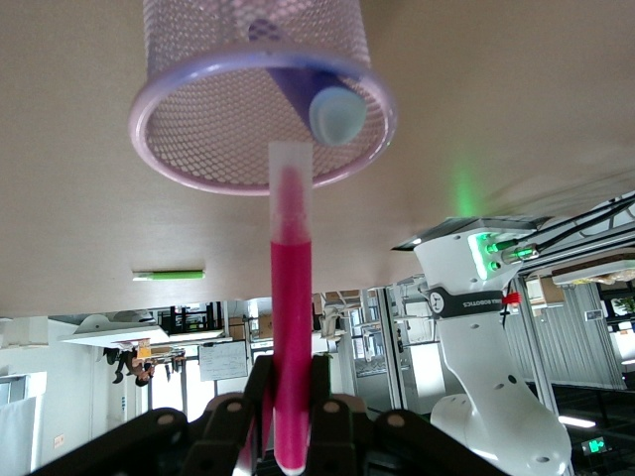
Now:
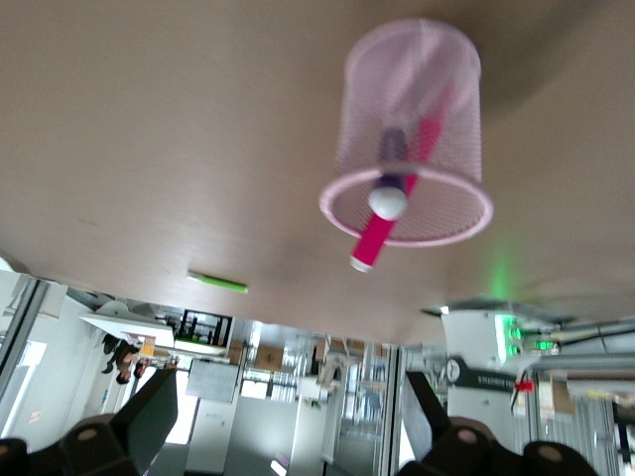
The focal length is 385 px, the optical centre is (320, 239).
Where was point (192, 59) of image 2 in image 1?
out of view
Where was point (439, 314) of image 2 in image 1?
[411, 248]
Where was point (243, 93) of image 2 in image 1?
[30, 31]
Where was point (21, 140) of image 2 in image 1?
out of view
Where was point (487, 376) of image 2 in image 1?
[472, 300]
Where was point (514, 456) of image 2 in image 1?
on the gripper
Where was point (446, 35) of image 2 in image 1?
out of view
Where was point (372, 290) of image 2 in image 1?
[334, 241]
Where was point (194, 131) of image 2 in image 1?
[11, 107]
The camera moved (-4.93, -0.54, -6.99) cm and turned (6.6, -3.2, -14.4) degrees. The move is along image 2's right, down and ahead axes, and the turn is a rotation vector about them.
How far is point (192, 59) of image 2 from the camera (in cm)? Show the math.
Match in image 1: out of view, so can't triangulate
Depth ≈ 25.5 cm
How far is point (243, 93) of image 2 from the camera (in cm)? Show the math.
Match in image 1: (30, 31)
Lens distortion: small
Corrected for the turn = (30, 31) rotated by (-6.6, 3.2, 14.4) degrees = (127, 35)
Parallax in x = 127 - 243 = -116 px
Pixels from centre = 127 - 320 = -193 px
Depth = (focal length × move right - pixels from centre × move ahead) / parallax = (385 × (-4.93) - (-193) × (-6.99)) / (-116) = (-1898.05 - 1349.07) / (-116) = -3247.12 / (-116) = 28.0 cm
